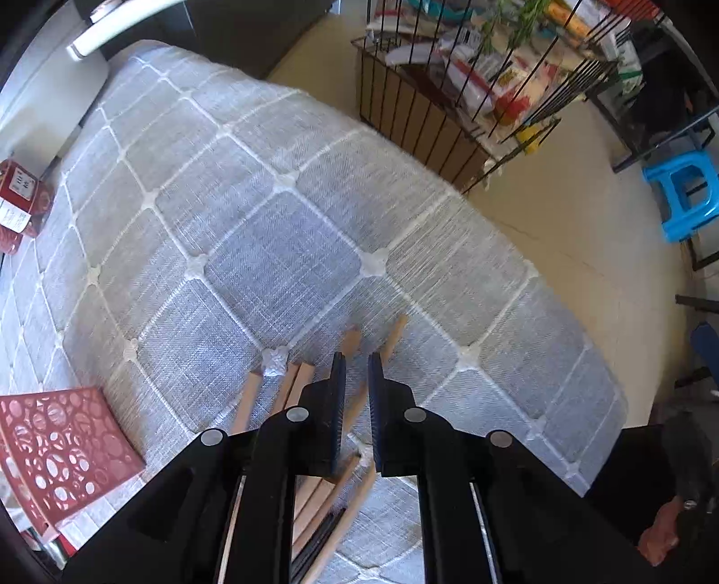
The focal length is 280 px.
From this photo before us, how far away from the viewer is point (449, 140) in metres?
0.331

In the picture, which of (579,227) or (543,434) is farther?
(579,227)

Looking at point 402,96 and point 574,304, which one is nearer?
point 402,96

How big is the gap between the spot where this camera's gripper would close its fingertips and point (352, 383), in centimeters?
1.1

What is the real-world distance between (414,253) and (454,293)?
0.030 meters

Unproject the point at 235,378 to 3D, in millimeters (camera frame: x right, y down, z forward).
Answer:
(-65, 44, 130)

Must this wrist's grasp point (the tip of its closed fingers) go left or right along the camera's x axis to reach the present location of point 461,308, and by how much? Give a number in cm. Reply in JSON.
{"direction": "right", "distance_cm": 5.5}

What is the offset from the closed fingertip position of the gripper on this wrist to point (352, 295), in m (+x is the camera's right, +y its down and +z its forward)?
(-0.003, -0.034, 0.009)

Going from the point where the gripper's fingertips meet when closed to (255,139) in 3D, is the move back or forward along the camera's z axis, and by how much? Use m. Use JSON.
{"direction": "forward", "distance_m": 0.019}

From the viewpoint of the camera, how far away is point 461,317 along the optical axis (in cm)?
14.0

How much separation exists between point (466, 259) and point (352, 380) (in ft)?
0.292

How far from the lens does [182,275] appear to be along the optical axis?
0.135 metres

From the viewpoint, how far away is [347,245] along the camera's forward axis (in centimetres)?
14.3

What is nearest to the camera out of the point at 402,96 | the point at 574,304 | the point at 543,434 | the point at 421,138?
the point at 543,434

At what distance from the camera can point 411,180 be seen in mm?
152

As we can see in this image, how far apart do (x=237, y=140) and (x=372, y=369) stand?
16.2cm

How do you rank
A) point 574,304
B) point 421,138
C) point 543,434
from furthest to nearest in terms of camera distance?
1. point 574,304
2. point 421,138
3. point 543,434

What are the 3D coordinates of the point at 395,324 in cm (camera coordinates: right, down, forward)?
(1.8, 1.5, 13.8)

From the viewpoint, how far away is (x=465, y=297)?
14.2 centimetres

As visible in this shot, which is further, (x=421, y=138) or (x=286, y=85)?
(x=286, y=85)

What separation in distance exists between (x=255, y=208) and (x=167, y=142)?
0.105 m

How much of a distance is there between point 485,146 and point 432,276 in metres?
0.253

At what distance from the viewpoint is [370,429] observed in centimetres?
13.0

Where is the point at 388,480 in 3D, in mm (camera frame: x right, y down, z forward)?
(16, 101, 125)

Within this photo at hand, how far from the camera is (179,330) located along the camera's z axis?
0.131 metres

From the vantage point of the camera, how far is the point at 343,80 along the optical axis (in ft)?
1.742

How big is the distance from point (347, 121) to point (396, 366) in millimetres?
155
